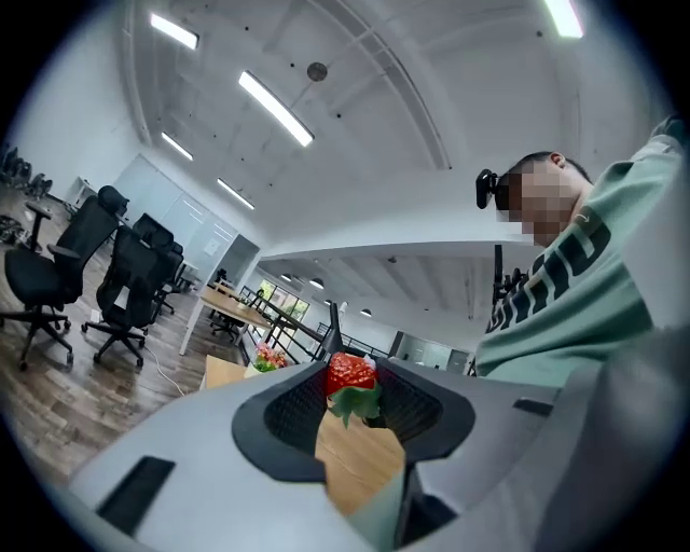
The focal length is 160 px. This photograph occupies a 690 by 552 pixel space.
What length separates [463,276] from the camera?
3.54 metres

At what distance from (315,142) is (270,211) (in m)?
3.41

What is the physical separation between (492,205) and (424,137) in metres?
1.14

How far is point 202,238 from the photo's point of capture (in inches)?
144.56

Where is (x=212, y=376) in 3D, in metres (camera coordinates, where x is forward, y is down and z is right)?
(0.470, 0.386, -0.533)

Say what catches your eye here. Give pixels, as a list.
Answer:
- red strawberry (350, 371)

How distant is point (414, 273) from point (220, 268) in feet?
23.62

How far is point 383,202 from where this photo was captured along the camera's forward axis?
2.25 meters

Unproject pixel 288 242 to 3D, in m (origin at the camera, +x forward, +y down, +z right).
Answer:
(4.113, -0.987, -1.595)

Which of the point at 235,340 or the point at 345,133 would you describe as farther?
the point at 235,340

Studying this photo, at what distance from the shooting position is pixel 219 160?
335.6 centimetres

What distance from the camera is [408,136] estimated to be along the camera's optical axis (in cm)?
168.5

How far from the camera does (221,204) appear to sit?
153.88 inches

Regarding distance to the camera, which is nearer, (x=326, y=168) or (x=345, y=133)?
(x=345, y=133)

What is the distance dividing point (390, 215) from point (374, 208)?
0.44 meters

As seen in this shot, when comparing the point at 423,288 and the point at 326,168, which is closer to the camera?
the point at 326,168

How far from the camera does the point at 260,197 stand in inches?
180.26

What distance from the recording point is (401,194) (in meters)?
2.07
